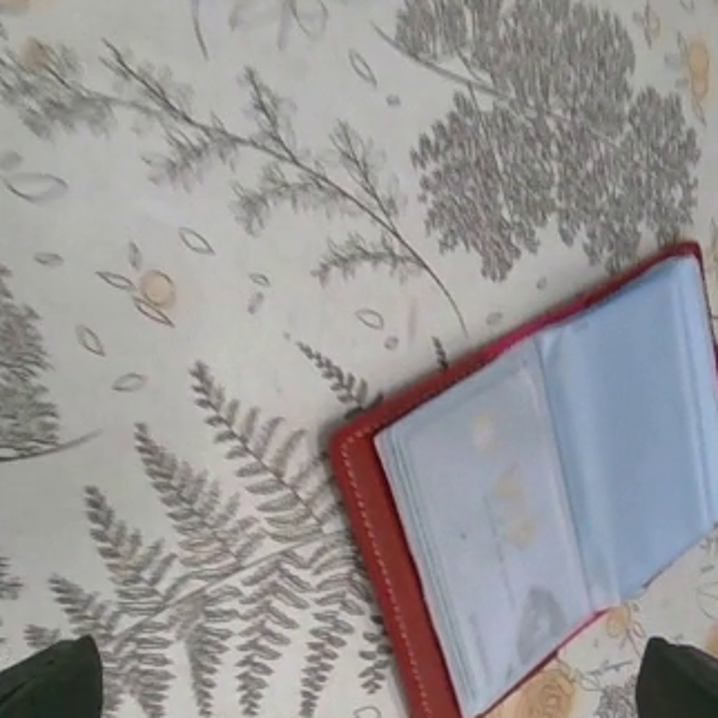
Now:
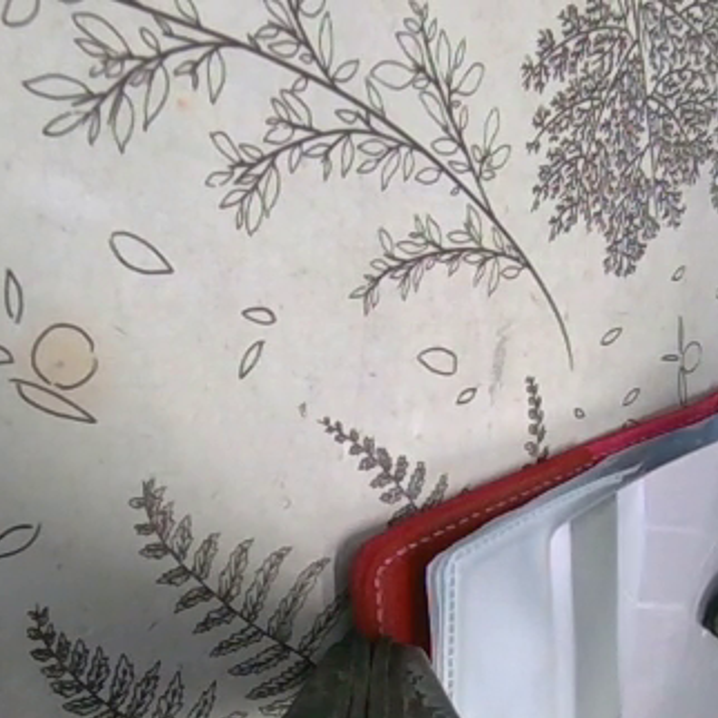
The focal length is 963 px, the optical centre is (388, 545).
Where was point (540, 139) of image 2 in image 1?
[426, 194]
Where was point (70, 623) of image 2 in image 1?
[157, 435]
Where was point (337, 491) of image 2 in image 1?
[310, 388]
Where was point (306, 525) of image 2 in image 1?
[291, 405]
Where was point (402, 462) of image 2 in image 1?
[350, 377]
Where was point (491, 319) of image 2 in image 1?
[404, 298]
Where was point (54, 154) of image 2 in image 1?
[155, 191]
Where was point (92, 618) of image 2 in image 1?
[169, 435]
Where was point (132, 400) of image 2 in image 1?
[192, 316]
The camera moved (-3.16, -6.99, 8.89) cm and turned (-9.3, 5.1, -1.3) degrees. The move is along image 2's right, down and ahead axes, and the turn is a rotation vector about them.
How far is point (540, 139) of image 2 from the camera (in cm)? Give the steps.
Match in image 1: (426, 194)
Lens distortion: small
Corrected for the turn = (426, 194) rotated by (9.3, -5.1, 1.3) degrees = (350, 4)
Disparity in x = 350 - 540 = -190 px
Pixels from centre = 350 - 388 = -38 px
Depth = (focal length * move right - pixels from centre * move ahead) / disparity = (963 * (-3.16) - (-38) * 8.89) / (-190) = (-3043.08 - (-337.82)) / (-190) = -2705.26 / (-190) = 14.2 cm
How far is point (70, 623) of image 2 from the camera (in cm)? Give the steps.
Match in image 1: (157, 435)
Lens distortion: small
Corrected for the turn = (157, 435) rotated by (9.3, -5.1, 1.3) degrees = (59, 260)
Disparity in y = 260 - 623 = -363 px
Pixels from centre = 260 - 545 = -285 px
Depth = (focal length * move down - pixels from centre * move ahead) / disparity = (963 * (-6.99) - (-285) * 8.89) / (-363) = (-6731.37 - (-2533.65)) / (-363) = -4197.72 / (-363) = 11.6 cm
